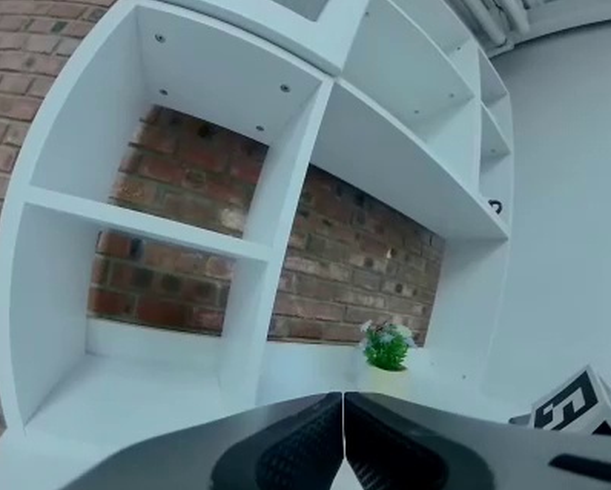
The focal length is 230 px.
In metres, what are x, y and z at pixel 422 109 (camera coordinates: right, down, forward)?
(0.342, -0.428, 0.620)

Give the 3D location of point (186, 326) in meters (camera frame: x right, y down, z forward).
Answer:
(-0.267, 0.171, 0.474)

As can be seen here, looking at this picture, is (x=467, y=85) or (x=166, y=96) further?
(x=467, y=85)

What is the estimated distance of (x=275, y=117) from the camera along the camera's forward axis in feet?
1.240

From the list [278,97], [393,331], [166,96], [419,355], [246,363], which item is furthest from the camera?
[419,355]

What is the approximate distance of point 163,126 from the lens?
1.526 ft

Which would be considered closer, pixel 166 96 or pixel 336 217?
pixel 166 96

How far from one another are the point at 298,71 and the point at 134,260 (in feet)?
1.481

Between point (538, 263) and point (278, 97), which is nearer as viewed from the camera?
point (278, 97)

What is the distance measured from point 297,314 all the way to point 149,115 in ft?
1.922

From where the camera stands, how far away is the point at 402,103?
63.1 cm

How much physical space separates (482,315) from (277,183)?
27.75 inches

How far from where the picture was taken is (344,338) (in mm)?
662

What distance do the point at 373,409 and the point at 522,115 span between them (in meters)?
1.108

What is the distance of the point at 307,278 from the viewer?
2.008ft

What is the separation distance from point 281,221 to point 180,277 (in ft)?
1.121

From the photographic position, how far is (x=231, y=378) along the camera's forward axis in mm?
286

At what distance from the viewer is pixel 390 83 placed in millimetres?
576

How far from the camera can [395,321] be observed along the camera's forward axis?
0.764 meters

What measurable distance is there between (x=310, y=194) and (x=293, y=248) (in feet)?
0.495

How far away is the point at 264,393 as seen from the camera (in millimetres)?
379

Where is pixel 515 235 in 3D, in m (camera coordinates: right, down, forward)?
(0.645, -0.052, 0.556)

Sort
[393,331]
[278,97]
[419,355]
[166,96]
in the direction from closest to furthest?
[278,97] → [166,96] → [393,331] → [419,355]
